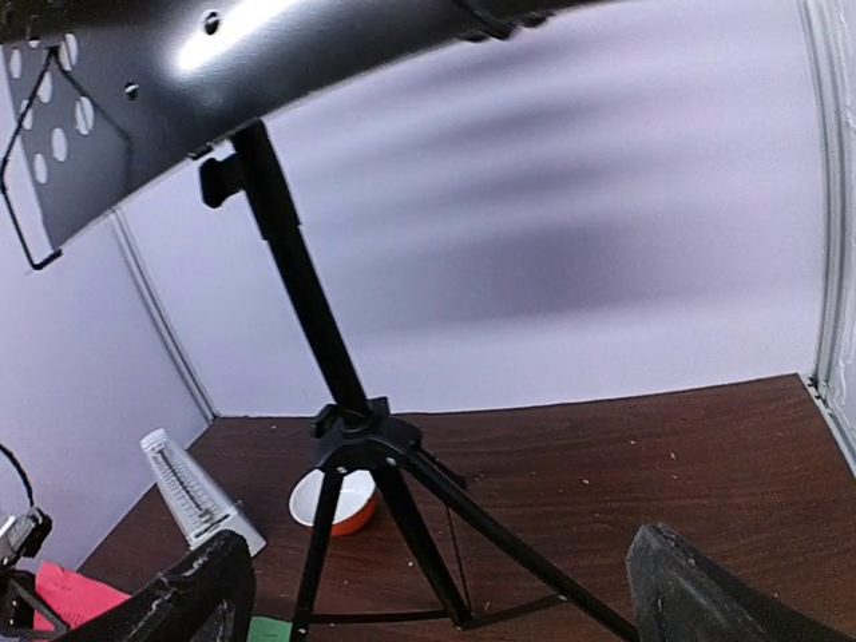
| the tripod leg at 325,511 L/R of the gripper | left |
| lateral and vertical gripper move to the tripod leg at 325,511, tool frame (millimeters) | left by 69, down by 126 |
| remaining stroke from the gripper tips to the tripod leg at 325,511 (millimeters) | 127 |
